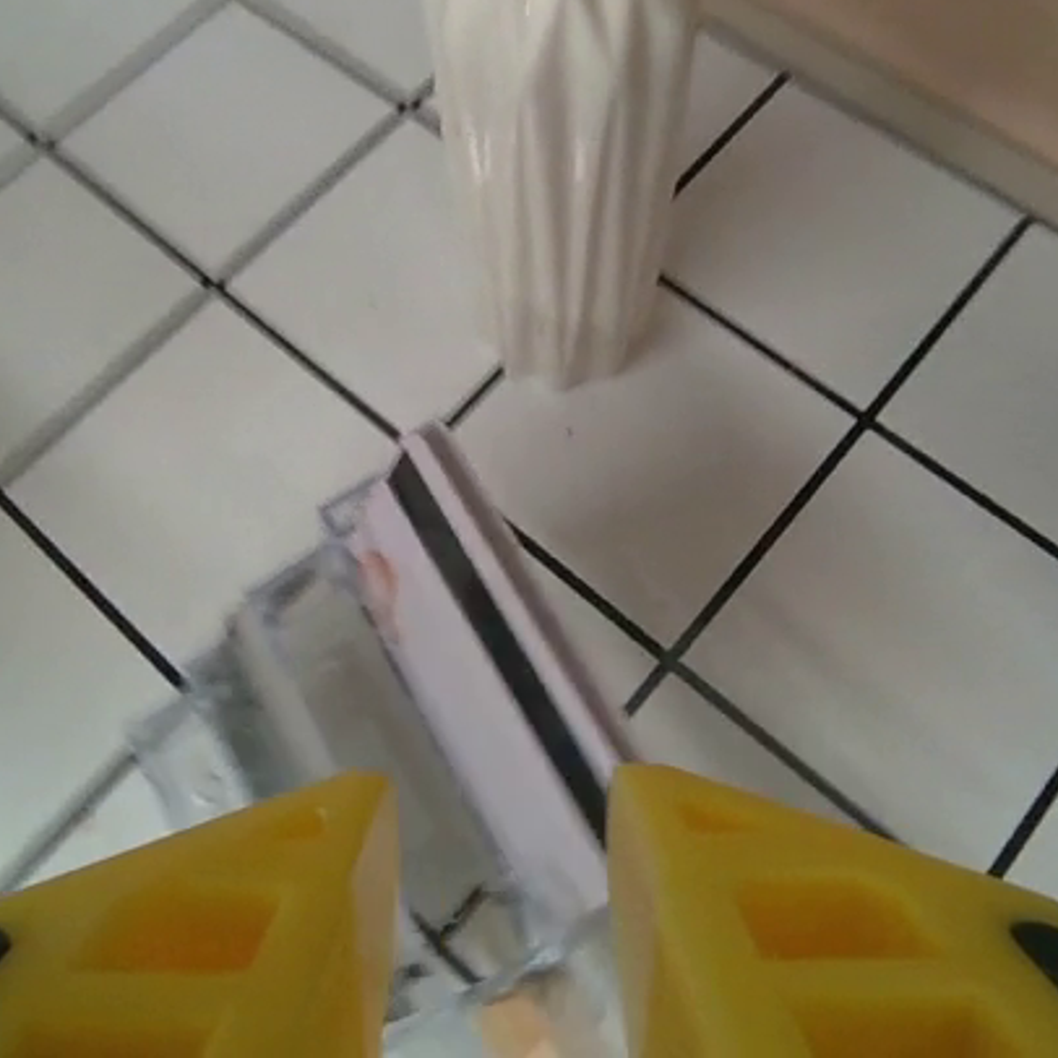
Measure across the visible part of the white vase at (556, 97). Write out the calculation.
Actual size ~ 5.4 cm
Endpoints: (439, 97), (684, 97)
Size in the image = 684 - 439 = 245 px
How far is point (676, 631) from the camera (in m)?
0.30
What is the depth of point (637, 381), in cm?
33.4
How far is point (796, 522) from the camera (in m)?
0.31
